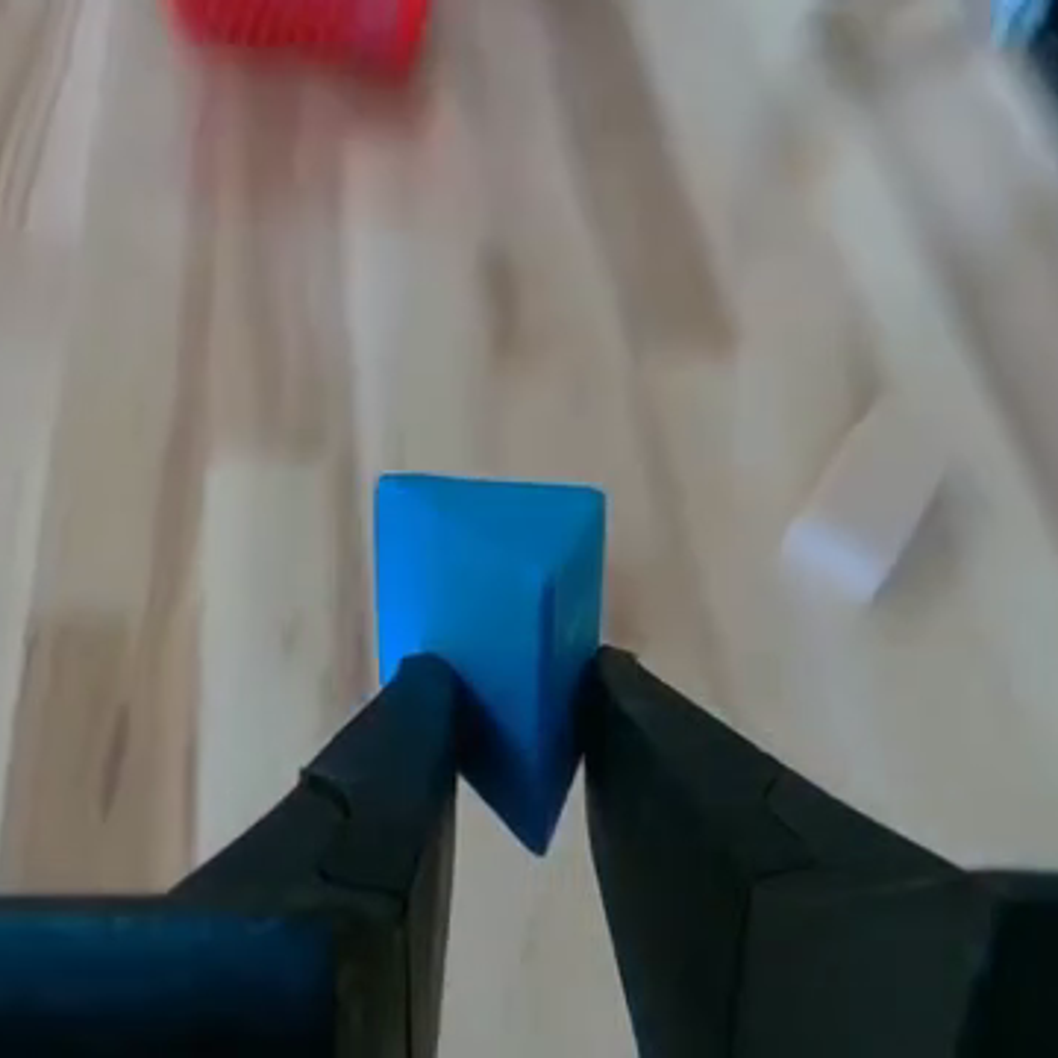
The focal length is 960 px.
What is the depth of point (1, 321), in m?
0.290
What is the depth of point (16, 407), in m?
0.276
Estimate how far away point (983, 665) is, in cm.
27.4
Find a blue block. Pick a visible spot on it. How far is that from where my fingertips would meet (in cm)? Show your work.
Where the fingertips would meet: at (521, 704), depth ≈ 11.0 cm
Blue block: at (489, 545), depth ≈ 10.0 cm
Ahead = object depth - fingertip depth = 10.0 - 11.0 = -1.0 cm
Right of the fingertips ≈ -0.4 cm
Down from the fingertips ≈ -1.8 cm
Distance = √(ahead² + right² + down²) = √((-1.0)² + (-0.4)² + (-1.8)²) = 2.1 cm
